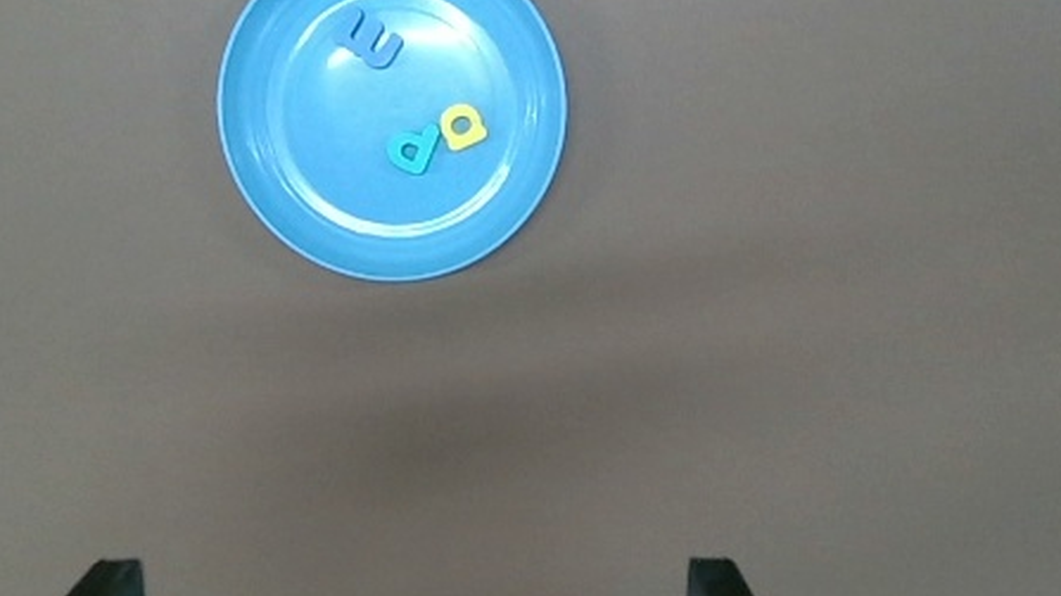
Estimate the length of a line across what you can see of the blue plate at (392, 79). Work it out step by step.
Physical size ≈ 19.9 cm
Edges: (217, 105), (566, 105)
Size in the image = 566 - 217 = 349 px
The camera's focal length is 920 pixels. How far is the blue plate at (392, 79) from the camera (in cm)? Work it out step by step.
Depth = focal length · physical size / size in the image = 920 · 19.9 / 349 = 52.5 cm
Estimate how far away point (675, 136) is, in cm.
54.9
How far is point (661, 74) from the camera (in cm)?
54.4
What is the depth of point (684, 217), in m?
0.556
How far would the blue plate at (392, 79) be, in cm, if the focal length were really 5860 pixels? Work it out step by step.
Depth = focal length · physical size / size in the image = 5860 · 19.9 / 349 = 334.1 cm
